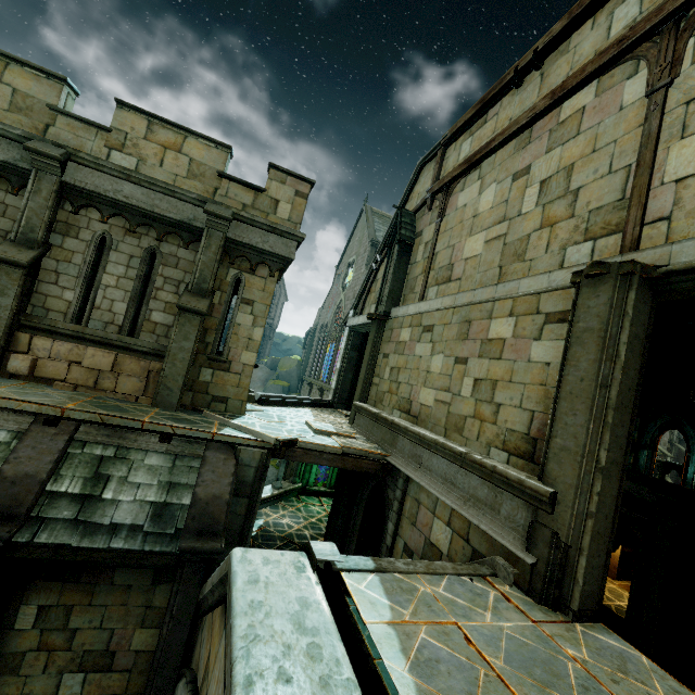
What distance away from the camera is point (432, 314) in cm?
916

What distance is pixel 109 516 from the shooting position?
580 cm

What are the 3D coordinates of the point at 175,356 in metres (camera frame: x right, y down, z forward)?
(-3.99, 0.21, 8.05)

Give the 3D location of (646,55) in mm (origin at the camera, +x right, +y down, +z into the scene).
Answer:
(4792, -4671, 5566)

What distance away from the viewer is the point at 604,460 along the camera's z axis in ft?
13.8

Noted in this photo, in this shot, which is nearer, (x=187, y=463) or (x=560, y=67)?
(x=187, y=463)

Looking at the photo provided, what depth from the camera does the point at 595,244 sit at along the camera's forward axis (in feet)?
18.3

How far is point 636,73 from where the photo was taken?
5.68 metres

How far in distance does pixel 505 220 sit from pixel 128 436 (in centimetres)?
908

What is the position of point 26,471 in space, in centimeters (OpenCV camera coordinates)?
(-521, 202, 564)

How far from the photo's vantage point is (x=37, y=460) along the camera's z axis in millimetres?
5793

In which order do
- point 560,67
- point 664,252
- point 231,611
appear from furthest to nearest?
point 560,67, point 664,252, point 231,611

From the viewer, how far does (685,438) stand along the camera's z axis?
46.1ft

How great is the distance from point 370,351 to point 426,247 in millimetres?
3861

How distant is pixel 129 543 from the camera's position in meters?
5.66

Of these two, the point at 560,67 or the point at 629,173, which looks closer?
the point at 629,173

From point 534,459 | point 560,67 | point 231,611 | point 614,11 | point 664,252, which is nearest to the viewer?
point 231,611

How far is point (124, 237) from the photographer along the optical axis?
816 cm

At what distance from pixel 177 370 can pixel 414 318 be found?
6.36 metres

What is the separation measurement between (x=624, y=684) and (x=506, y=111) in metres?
10.9

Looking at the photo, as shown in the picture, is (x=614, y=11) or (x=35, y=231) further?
(x=35, y=231)

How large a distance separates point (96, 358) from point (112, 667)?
5760 mm

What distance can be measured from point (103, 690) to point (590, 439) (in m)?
8.84
